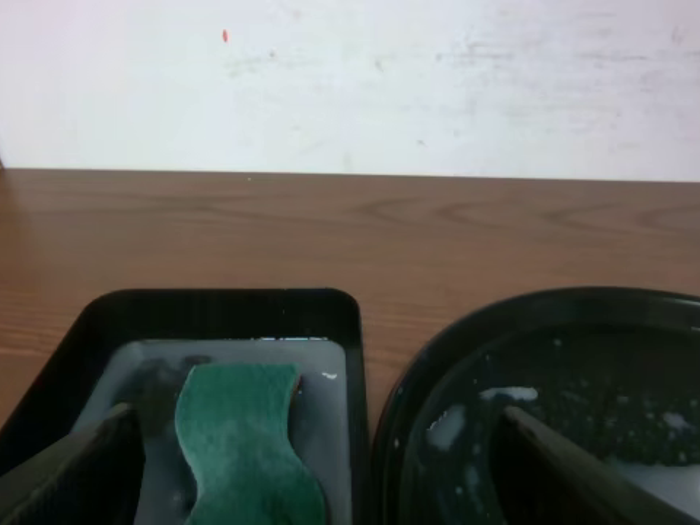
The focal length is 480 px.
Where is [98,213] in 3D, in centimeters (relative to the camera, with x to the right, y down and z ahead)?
(-28.8, -5.6, 52.1)

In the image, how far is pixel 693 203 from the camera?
54.3 cm

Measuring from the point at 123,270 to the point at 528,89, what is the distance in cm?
46.5

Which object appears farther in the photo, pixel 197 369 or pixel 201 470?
pixel 197 369

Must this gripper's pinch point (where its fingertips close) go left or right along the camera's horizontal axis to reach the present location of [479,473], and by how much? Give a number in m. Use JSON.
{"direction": "right", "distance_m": 0.076}

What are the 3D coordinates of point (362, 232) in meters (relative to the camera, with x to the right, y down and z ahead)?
(0.011, -0.030, 0.484)

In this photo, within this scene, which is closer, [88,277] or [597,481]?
[597,481]

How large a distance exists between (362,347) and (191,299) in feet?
0.412

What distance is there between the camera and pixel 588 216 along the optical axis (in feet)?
1.692

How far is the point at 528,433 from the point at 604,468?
15 millimetres

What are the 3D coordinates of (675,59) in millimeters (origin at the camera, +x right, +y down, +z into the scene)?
(339, -213, 515)

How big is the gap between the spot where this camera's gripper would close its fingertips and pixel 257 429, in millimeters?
167

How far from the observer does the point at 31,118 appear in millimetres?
587

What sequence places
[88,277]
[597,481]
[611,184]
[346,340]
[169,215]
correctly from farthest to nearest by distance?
1. [611,184]
2. [169,215]
3. [88,277]
4. [346,340]
5. [597,481]

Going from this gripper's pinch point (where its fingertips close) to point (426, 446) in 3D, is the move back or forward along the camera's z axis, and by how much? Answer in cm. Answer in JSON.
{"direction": "forward", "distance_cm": 17.4}

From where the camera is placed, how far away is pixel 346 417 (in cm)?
29.0

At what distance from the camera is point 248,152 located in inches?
23.40

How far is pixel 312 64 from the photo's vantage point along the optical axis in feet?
1.744

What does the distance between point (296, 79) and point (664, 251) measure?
1.361 ft

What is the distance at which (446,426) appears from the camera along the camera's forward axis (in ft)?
0.924

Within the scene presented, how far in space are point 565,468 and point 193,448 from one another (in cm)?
20.8

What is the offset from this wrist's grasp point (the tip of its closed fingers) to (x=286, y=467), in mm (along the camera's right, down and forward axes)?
(-24, 67, 136)

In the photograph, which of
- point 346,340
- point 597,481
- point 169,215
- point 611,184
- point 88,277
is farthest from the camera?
point 611,184

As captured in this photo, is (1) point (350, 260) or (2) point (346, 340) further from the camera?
(1) point (350, 260)

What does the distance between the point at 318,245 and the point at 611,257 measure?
0.892 feet

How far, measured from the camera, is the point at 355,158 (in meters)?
0.592

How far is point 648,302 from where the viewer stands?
36.5 cm
